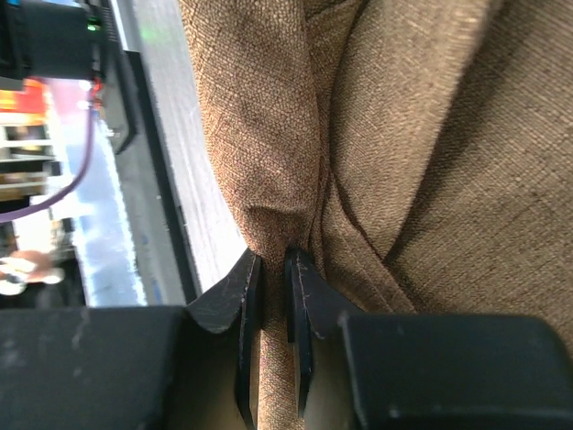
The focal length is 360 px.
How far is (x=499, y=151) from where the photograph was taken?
0.092 metres

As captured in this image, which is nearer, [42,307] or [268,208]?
[268,208]

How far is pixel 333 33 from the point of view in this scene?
11.8cm

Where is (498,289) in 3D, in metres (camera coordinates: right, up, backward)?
(0.058, -0.020, -0.098)

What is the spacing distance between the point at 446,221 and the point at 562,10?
0.184 feet

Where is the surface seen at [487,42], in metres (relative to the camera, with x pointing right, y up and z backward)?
(0.051, 0.043, -0.089)

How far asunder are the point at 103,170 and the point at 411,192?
0.422 meters

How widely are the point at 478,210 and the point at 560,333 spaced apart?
36 millimetres

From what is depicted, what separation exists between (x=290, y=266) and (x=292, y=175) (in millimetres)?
31

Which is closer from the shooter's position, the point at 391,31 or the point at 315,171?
the point at 391,31

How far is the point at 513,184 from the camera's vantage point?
0.298 feet

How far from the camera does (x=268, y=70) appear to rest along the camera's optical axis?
11.4 centimetres

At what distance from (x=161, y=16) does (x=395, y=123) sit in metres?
0.206

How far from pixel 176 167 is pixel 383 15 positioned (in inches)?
7.53

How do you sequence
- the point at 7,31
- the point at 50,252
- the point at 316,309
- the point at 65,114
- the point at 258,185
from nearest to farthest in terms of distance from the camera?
the point at 316,309, the point at 258,185, the point at 7,31, the point at 65,114, the point at 50,252

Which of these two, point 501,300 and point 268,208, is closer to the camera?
point 501,300

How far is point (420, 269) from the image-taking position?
116 mm

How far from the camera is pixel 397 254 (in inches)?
4.78

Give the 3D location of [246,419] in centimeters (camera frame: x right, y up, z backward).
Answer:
(-1.0, -4.8, -8.4)

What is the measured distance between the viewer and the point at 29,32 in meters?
0.285

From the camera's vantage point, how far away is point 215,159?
4.99 inches

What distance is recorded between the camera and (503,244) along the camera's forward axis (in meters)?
0.095

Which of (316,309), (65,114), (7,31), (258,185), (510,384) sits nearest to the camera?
(510,384)
